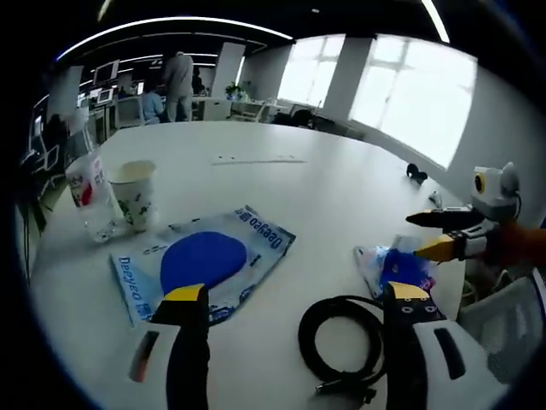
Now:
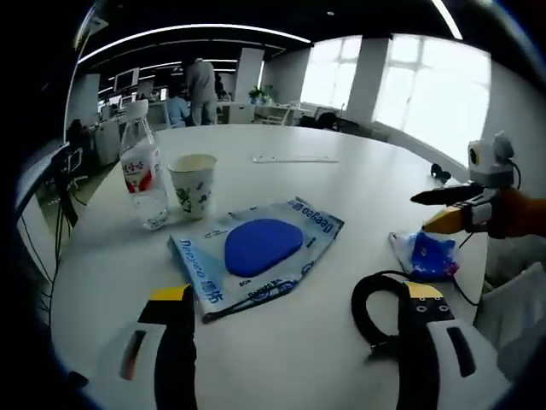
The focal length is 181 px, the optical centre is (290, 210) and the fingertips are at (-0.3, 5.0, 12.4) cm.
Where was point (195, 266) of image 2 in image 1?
[132, 287]
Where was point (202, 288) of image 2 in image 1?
[138, 311]
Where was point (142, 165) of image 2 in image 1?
[82, 178]
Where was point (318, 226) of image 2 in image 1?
[266, 241]
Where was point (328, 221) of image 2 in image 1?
[277, 235]
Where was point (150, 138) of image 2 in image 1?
[89, 149]
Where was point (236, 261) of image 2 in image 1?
[171, 283]
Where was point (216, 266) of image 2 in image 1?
[152, 288]
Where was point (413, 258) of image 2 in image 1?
[382, 279]
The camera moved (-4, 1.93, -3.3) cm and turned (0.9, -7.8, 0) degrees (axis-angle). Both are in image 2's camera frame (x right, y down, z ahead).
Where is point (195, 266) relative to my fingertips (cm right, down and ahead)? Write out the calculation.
Same point in image 1: (132, 287)
Lens distortion: too large to triangulate
Depth ≈ 16.7 cm
Right of the camera ≈ -10.1 cm
Down from the camera ≈ 5.9 cm
From the fingertips = (right, down, depth) - fingertips = (-10.1, 5.9, 16.7) - (-0.3, 5.0, 12.4) = (-9.8, 0.9, 4.3) cm
Would closing now pinch that exact spot? no
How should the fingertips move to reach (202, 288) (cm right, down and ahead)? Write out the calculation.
Same point in image 1: (138, 311)
Lens distortion: too large to triangulate
Depth ≈ 15.0 cm
Right of the camera ≈ -8.6 cm
Down from the camera ≈ 7.6 cm
From the fingertips = (right, down, depth) - fingertips = (-8.6, 7.6, 15.0) - (-0.3, 5.0, 12.4) = (-8.3, 2.6, 2.6) cm
Would closing now pinch that exact spot? no
